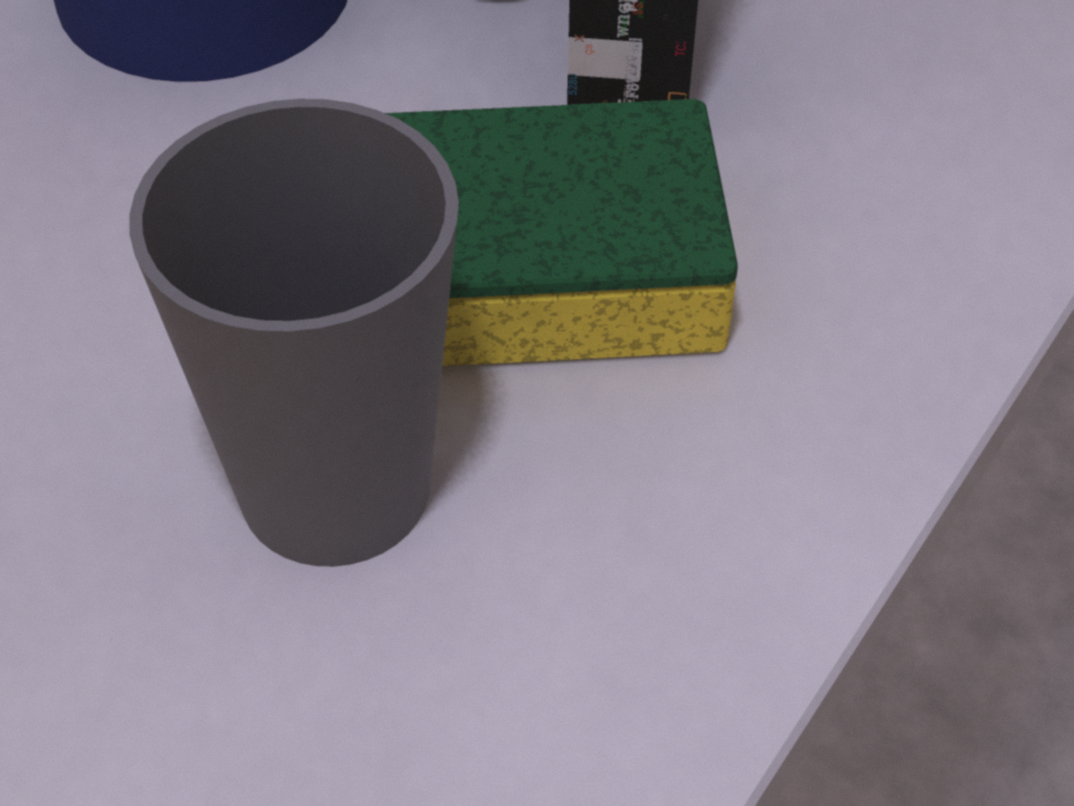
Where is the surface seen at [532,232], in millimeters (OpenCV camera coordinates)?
(-1, -49, 502)

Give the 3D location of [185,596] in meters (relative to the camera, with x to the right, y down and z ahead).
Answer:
(-0.094, 0.052, 0.466)

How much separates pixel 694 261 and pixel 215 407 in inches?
5.90

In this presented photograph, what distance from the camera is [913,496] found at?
0.488 metres

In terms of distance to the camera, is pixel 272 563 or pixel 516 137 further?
pixel 516 137

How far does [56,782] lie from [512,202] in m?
0.205

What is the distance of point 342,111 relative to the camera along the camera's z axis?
42.5 centimetres

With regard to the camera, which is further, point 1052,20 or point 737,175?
point 1052,20

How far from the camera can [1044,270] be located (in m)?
0.543

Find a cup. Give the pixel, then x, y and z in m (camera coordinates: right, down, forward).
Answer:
(304, 251), at (-0.061, -0.040, 0.458)

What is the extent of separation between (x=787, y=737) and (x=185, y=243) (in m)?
0.195

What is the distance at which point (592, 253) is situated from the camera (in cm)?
49.6

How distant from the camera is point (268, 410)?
16.06 inches

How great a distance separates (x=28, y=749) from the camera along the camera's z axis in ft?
1.436

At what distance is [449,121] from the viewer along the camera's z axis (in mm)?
531

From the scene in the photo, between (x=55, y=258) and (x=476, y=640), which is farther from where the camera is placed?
(x=55, y=258)

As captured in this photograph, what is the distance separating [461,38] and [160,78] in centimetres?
10.5

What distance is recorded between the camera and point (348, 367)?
0.396m
